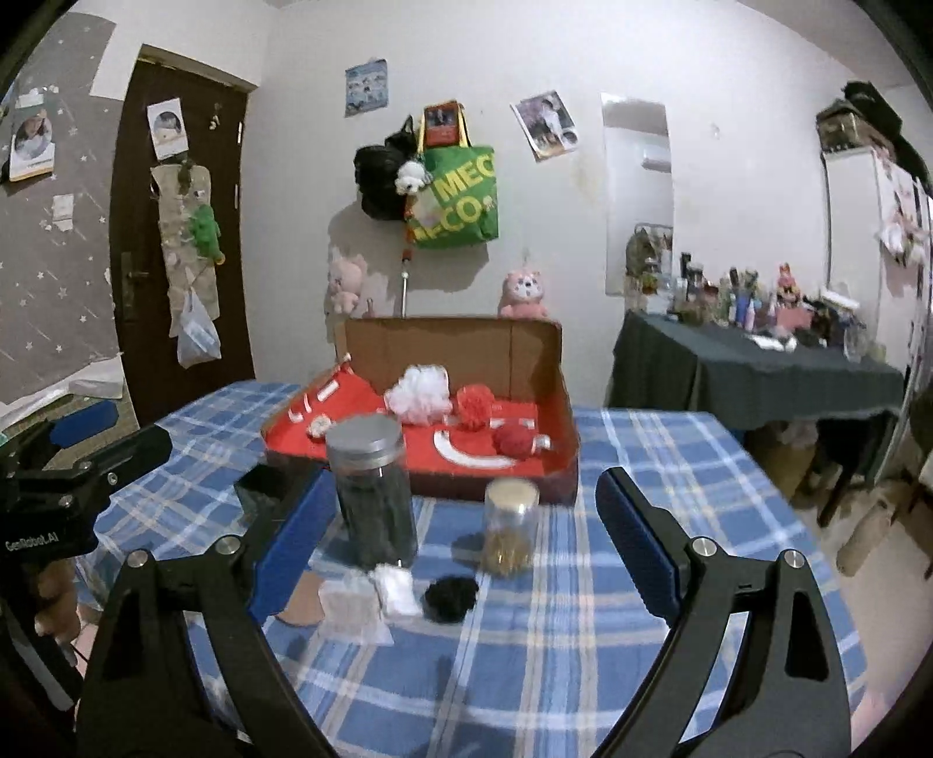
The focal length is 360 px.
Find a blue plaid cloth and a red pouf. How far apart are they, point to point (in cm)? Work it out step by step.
Blue plaid cloth: at (555, 648), depth ≈ 18.8 cm
Red pouf: at (474, 398), depth ≈ 49.4 cm
Offset across the image ≈ 16.1 cm
Depth offset = 49.4 - 18.8 = 30.6 cm
Distance = √(offset across the image² + depth offset²) = √(16.1² + 30.6²) = 34.6 cm
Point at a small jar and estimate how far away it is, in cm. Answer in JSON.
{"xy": [510, 538], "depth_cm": 24.6}
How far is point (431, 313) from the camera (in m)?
1.501
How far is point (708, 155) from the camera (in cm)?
107.0
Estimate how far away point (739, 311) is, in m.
1.100
